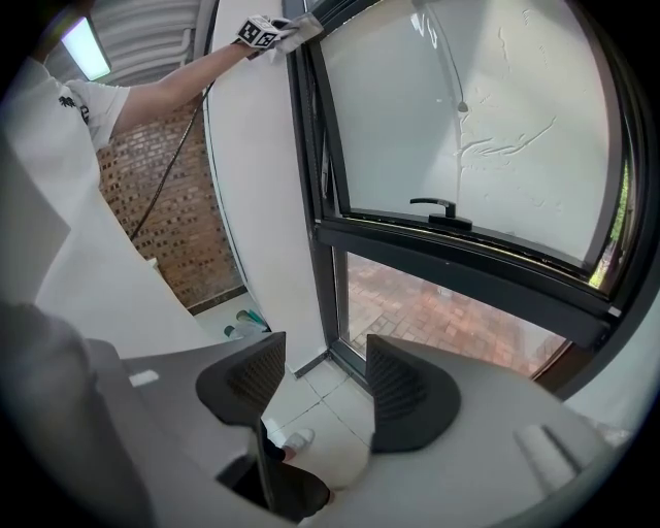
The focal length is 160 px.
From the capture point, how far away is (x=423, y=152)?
305 mm

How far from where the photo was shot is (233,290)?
158.1 cm

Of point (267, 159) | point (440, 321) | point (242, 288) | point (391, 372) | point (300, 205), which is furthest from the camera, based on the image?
point (242, 288)

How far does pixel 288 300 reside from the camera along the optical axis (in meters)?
0.648

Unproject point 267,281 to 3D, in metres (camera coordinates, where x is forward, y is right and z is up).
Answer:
(0.565, -0.228, -0.080)

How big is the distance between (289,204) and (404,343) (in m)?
0.543

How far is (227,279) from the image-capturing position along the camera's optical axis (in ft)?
5.014

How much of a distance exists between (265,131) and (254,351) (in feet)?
1.917

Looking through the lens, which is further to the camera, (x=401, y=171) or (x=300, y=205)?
(x=300, y=205)

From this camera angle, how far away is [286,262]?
0.589 meters

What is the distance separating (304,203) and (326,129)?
269 mm

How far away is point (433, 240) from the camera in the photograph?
28.5 cm

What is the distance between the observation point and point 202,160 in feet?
3.454

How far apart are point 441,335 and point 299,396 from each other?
3.773 feet

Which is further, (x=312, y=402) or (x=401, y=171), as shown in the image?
(x=312, y=402)

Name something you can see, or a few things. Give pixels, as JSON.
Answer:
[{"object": "shoe", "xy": [294, 442]}]

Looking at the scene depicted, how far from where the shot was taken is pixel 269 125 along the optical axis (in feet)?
1.287

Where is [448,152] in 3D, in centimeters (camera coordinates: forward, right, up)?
(26.2, 27.8, 24.9)
